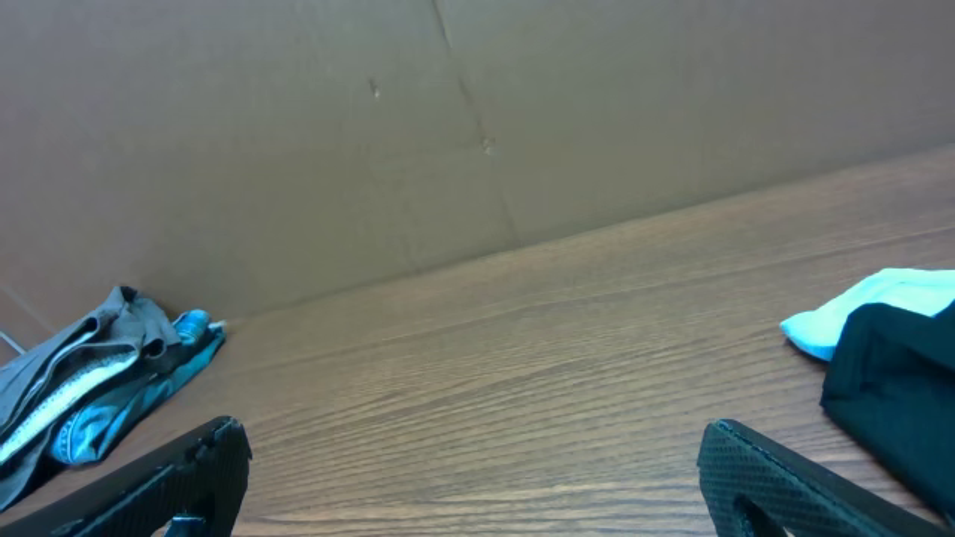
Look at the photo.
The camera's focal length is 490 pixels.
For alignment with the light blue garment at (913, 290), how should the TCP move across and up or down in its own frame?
The gripper should go 0.299 metres right and 0.079 metres down.
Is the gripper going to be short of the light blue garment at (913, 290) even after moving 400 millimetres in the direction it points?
No.
